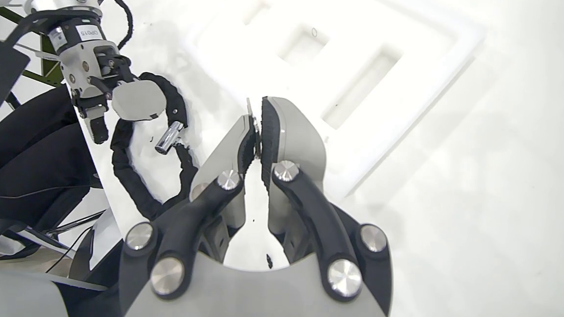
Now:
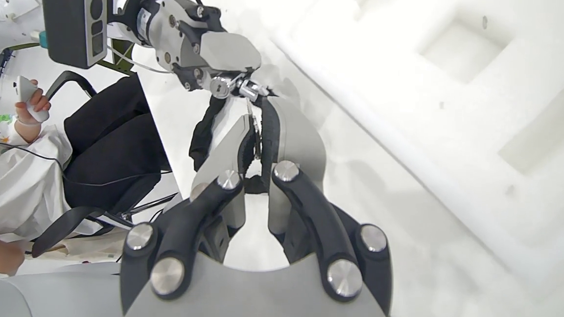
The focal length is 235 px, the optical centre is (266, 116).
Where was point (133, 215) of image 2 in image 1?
[61, 234]
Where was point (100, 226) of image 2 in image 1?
[21, 246]
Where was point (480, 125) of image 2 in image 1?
[310, 99]
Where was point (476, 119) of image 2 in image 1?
[308, 95]
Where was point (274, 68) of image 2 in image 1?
[188, 71]
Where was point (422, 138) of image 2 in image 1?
hidden
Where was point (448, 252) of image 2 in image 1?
hidden
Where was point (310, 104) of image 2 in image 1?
[213, 98]
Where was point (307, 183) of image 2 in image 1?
on the gripper
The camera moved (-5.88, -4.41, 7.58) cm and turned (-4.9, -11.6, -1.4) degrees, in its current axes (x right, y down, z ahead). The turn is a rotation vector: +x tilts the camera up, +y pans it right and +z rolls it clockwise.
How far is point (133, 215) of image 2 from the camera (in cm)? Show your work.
Match in image 1: (61, 234)
Lens distortion: too large to triangulate
Depth: about 82.0 cm
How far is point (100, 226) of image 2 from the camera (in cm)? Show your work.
Match in image 1: (21, 246)
Lens distortion: too large to triangulate
Depth: about 72.6 cm
